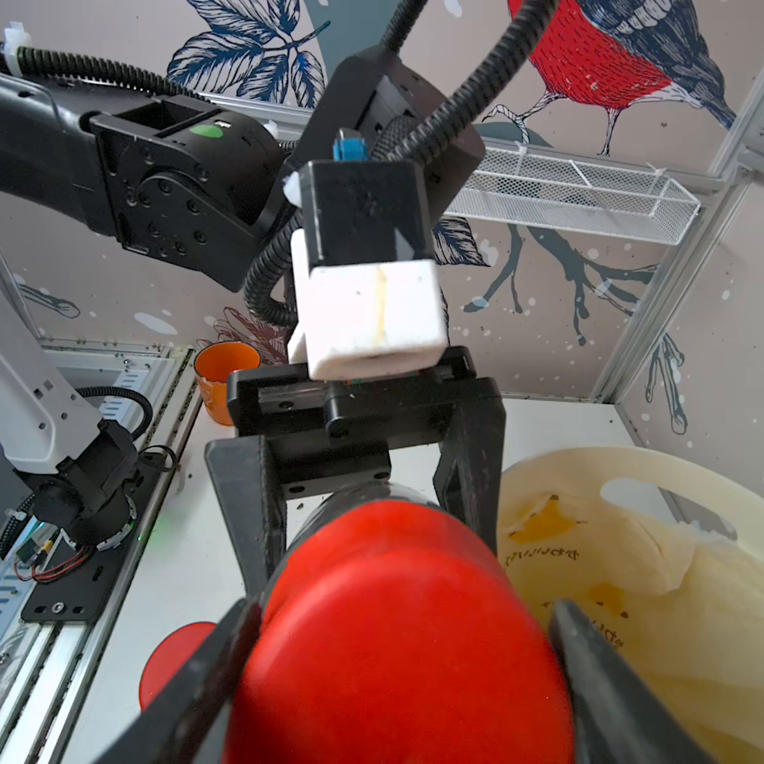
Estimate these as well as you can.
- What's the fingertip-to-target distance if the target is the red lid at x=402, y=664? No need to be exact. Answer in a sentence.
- The red lid at x=402, y=664 is located 2 cm from the end effector's fingertips.
